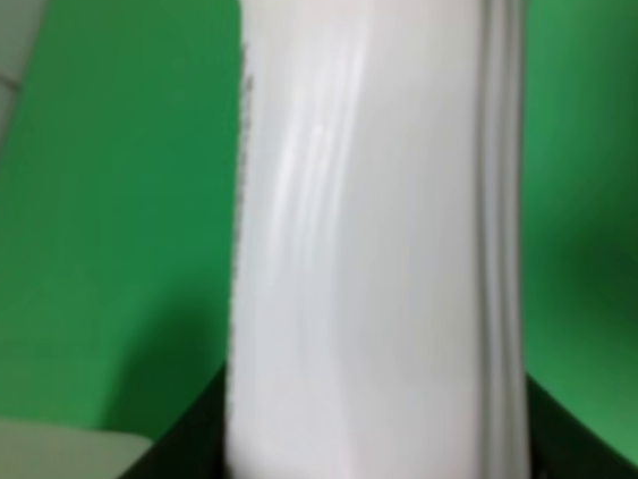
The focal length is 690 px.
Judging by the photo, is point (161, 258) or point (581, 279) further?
point (161, 258)

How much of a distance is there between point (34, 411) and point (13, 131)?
16.7cm

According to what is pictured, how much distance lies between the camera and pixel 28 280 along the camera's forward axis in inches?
13.92

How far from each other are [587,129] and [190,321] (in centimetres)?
17.4

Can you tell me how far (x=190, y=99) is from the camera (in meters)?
0.338

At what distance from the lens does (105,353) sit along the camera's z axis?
31.3 cm

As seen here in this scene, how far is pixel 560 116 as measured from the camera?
234 millimetres

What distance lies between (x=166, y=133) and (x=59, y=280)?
89 millimetres

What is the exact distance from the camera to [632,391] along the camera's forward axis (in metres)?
0.199

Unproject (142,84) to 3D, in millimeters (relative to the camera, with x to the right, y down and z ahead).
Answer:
(-91, -80, 358)

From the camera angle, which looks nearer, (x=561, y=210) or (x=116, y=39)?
(x=561, y=210)

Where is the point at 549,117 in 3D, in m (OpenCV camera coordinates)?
(0.079, -0.042, 0.236)

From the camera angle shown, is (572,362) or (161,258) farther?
(161,258)

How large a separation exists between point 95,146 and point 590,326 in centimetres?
26.0

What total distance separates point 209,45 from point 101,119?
72 millimetres

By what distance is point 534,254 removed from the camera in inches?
8.79

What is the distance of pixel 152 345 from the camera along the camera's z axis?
0.302 meters

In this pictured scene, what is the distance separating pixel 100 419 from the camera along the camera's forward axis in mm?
301

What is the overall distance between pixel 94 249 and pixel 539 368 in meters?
0.220

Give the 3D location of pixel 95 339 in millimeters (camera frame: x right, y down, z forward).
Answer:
(-102, 46, 319)

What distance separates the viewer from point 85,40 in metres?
0.393
